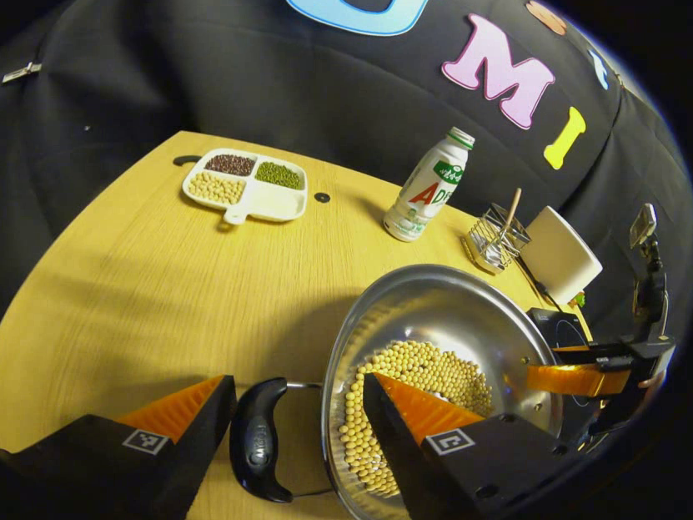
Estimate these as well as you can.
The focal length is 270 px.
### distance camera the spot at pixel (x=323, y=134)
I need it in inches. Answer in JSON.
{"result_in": 20.5}

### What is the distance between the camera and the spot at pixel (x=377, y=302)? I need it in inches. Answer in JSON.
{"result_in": 7.6}

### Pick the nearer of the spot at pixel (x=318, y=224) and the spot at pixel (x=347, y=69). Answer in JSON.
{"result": "spot at pixel (x=318, y=224)"}

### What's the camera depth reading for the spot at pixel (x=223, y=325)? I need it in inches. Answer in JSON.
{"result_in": 7.0}

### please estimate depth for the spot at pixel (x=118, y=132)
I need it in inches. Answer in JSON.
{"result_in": 12.8}

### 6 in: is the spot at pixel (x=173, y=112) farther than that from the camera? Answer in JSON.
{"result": true}

